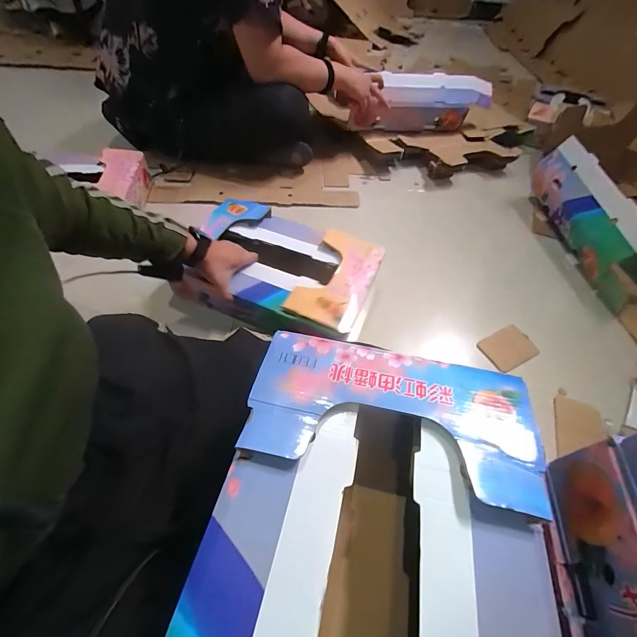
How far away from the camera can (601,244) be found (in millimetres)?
774

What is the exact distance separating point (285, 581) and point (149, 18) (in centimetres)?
118.7

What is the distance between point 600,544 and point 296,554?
0.865 ft

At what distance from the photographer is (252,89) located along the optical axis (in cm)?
90.0

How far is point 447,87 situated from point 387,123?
197 mm

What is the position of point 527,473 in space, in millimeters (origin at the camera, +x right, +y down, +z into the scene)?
(162, 120, 255)

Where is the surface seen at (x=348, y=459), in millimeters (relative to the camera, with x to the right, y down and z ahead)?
(24, 116, 269)

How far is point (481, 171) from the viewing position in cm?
109.1

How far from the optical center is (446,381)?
0.312 m

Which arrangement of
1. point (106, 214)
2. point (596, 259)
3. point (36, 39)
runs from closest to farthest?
point (106, 214)
point (596, 259)
point (36, 39)

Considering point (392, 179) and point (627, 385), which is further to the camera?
point (392, 179)

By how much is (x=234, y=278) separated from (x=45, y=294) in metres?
0.420

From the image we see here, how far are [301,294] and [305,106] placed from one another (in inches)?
23.62

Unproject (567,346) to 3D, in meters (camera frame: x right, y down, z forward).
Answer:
(0.591, 0.066, 0.781)

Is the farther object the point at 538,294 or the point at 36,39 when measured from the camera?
the point at 36,39

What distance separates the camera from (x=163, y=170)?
98.1 centimetres

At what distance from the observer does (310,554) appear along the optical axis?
0.230 meters

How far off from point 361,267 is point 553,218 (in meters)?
0.628

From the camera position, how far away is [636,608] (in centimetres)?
24.2

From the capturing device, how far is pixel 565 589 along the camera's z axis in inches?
12.17

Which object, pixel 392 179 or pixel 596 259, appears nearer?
pixel 596 259

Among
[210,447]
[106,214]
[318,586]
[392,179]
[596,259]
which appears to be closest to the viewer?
[318,586]

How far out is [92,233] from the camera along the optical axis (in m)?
0.440
